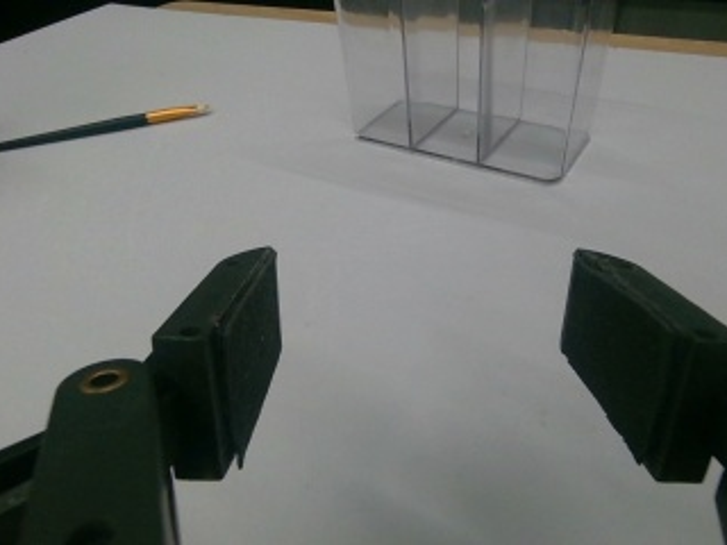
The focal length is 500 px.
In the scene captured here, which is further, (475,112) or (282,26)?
(282,26)

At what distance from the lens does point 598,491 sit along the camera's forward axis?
136 mm

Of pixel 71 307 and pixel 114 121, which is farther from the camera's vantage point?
pixel 114 121

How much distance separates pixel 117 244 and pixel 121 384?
0.208 m

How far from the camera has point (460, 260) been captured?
0.212 metres

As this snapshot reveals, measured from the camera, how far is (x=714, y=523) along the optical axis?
12.5 cm

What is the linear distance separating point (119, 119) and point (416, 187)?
23.1 centimetres

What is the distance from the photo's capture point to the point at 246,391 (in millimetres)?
82

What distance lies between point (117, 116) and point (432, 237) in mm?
275

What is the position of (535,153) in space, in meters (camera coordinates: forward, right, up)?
(0.235, 0.083, 0.057)

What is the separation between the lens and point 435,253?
217 millimetres

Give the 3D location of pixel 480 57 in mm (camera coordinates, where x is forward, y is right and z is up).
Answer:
(219, 53, 96)

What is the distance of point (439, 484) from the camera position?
0.143m

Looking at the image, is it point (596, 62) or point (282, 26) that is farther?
point (282, 26)

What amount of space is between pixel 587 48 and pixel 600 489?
168 mm

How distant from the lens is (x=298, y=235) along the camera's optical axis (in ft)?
0.785

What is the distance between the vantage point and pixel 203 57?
0.446 meters
